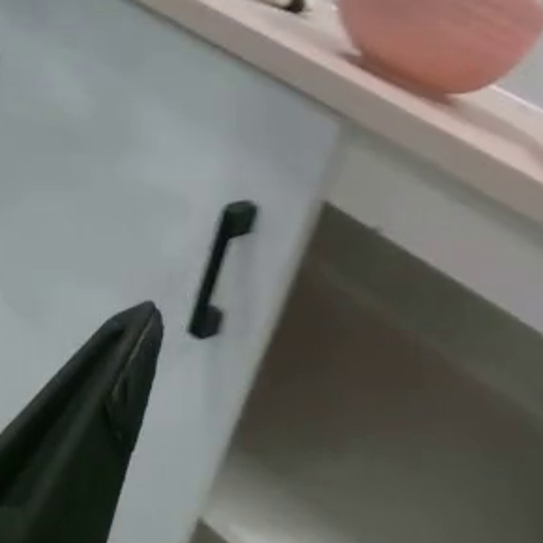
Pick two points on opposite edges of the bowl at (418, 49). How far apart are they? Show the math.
Physical span ≈ 10.1 cm
Opposite edges: (358, 49), (530, 49)
Span in the image = 530 - 358 = 172 px
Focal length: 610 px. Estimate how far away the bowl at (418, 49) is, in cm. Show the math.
Depth = focal length × physical span / span in the image = 610 × 10.1 / 172 = 35.8 cm
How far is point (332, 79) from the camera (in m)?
0.307
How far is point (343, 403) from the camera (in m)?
0.692
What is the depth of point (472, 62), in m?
0.347
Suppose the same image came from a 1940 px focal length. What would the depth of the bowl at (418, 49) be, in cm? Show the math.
Depth = focal length × physical span / span in the image = 1940 × 10.1 / 172 = 113.9 cm
